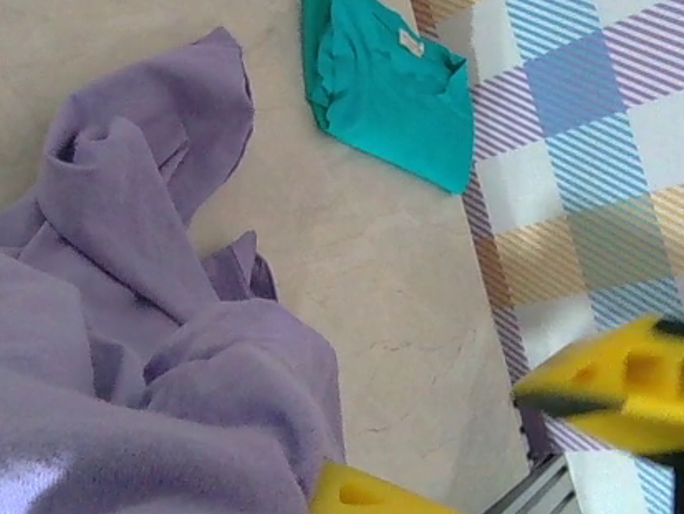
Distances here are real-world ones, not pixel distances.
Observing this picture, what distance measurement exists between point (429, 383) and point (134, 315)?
0.34 metres

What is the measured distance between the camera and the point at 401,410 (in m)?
0.56

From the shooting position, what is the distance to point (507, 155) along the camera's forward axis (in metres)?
0.76

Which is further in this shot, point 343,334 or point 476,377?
point 476,377

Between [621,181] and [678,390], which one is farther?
[621,181]

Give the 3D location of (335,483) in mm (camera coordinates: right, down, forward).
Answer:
(-1, 29, 83)

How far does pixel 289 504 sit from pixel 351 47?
1.700 ft

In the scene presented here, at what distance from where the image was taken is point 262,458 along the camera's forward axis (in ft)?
0.26

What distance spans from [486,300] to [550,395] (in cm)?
55.0

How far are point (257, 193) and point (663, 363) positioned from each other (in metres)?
0.35

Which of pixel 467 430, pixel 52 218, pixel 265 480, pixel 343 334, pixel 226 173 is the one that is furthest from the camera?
pixel 467 430

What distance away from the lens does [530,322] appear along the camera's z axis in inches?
30.31

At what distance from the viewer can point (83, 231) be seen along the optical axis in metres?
0.31

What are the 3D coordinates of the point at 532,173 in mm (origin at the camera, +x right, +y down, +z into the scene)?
(213, -94, 746)

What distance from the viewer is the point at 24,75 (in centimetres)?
36.0

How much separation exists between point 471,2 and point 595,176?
24.8cm

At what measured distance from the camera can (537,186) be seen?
0.74m

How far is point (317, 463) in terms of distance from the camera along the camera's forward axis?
85mm

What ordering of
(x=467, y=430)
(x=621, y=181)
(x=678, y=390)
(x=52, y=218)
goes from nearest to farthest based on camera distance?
1. (x=678, y=390)
2. (x=52, y=218)
3. (x=467, y=430)
4. (x=621, y=181)

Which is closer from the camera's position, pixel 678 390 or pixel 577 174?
pixel 678 390

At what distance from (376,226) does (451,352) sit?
14.7 centimetres

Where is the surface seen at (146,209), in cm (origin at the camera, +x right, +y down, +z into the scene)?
(-10.7, -2.6, 34.8)

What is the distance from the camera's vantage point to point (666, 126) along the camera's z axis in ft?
2.16
